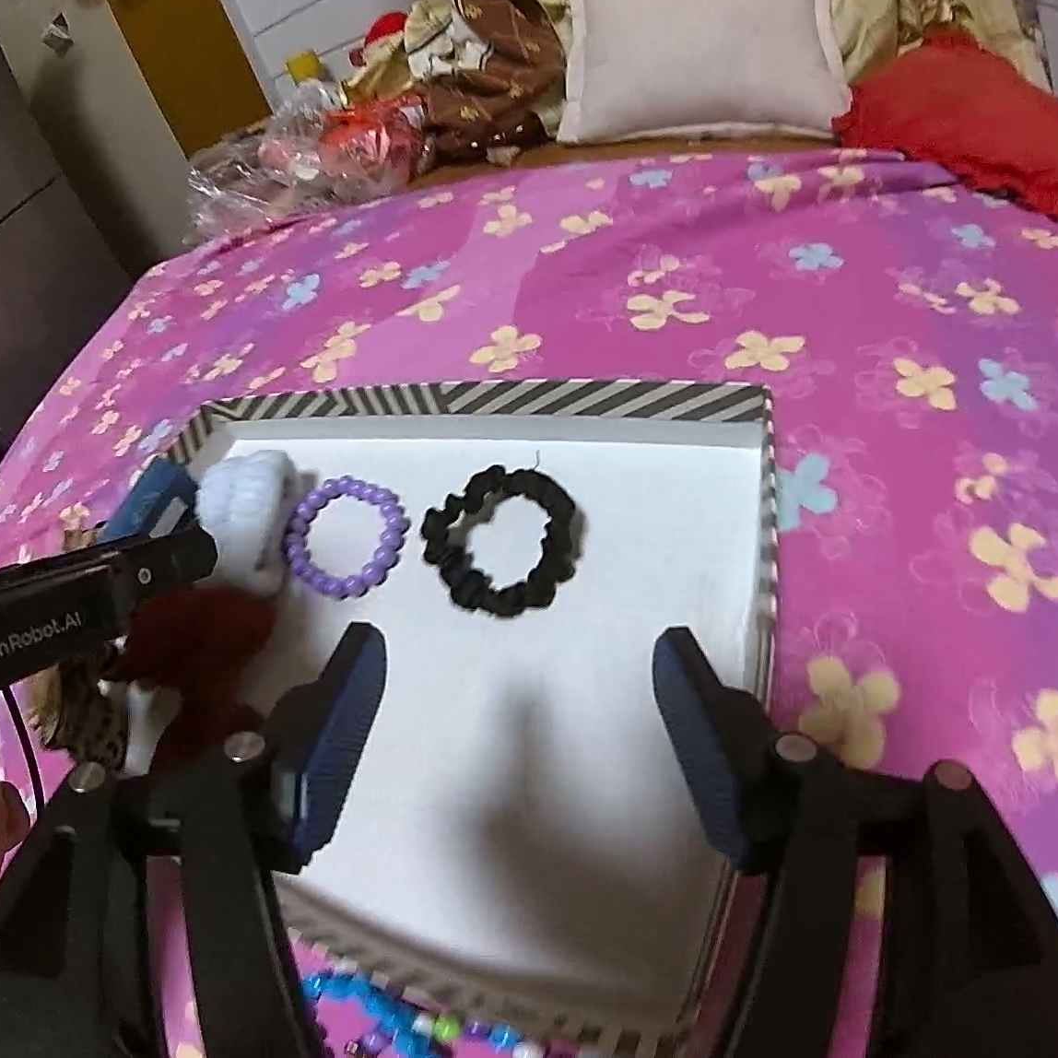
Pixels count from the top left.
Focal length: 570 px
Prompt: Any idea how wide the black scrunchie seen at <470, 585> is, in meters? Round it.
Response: The black scrunchie seen at <470, 585>: about 0.06 meters.

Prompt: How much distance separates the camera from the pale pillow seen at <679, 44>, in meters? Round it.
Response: Somewhere near 0.55 meters.

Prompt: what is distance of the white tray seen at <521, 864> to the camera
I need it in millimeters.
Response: Approximately 152 millimeters.

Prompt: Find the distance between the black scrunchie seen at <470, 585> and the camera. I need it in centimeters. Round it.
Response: Estimated at 22 centimeters.

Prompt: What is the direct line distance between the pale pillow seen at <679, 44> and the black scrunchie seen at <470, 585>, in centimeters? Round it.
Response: About 75 centimeters apart.

